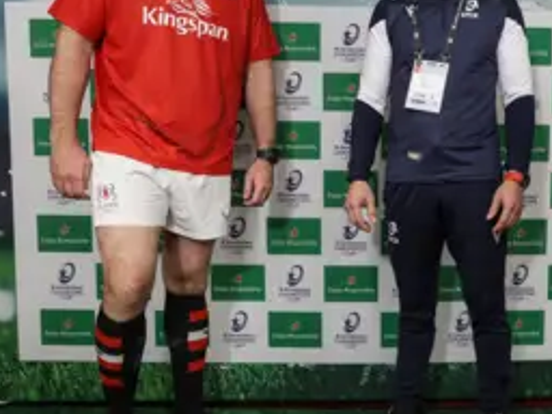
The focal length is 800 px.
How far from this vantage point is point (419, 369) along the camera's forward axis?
99.1 inches

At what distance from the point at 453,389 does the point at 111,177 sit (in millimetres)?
1478

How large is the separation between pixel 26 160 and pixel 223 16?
3.53 feet

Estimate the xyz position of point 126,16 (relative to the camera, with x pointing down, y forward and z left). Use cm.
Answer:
(-51, 228, 39)

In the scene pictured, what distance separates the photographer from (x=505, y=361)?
2408 millimetres

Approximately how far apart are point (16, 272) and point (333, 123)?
4.16 feet

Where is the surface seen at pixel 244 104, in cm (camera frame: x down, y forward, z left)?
(-34, 273, 9)

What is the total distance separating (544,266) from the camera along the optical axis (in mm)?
2825

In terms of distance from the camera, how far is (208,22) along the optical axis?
2329 millimetres

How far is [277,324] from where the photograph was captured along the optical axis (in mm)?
2983

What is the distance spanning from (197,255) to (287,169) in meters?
0.59

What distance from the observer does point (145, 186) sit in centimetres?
230

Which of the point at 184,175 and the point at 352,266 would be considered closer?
the point at 184,175

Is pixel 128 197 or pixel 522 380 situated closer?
pixel 128 197

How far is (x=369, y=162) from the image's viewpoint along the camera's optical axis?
96.6 inches

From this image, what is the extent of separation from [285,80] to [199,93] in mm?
620

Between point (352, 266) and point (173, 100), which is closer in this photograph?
point (173, 100)

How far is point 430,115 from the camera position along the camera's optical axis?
7.64 feet

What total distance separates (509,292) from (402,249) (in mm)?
659

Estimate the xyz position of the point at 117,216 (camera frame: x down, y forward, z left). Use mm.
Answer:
(27, 2294, 417)

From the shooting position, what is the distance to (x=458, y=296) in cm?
287
